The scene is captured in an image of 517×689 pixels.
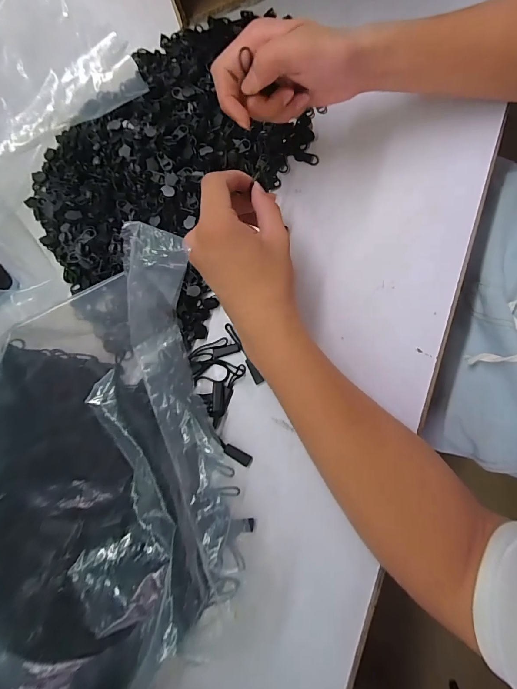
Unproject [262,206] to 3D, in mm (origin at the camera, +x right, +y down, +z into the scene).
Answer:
(5, -110, 246)

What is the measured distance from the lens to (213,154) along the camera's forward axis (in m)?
0.30

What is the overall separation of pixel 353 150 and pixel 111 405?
30.7 cm

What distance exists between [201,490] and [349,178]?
0.30 m

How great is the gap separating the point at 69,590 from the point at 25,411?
0.12 meters

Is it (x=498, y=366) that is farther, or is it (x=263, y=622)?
(x=498, y=366)

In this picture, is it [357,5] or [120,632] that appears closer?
[120,632]

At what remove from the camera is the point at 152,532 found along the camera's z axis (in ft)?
0.91

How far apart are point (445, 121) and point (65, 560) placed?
46.5cm

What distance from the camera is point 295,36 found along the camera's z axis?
7.55 inches

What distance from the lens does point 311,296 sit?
0.992 feet

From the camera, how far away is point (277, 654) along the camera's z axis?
31.4 centimetres

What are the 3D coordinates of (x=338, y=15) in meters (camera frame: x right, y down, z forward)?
(0.110, -0.460, 0.374)

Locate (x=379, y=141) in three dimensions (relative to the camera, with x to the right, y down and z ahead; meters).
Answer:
(0.123, -0.208, 0.294)

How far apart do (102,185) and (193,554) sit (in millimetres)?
317

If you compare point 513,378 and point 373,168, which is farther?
point 513,378

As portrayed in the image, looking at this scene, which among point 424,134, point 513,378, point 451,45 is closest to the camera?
point 451,45

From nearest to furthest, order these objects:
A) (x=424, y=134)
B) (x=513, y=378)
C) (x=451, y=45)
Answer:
(x=451, y=45) < (x=424, y=134) < (x=513, y=378)

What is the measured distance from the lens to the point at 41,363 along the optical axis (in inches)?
12.01

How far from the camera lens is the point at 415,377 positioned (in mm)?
290

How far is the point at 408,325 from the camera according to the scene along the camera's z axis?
292 millimetres

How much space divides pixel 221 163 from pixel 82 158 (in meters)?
0.14

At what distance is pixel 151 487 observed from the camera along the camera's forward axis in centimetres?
27.4
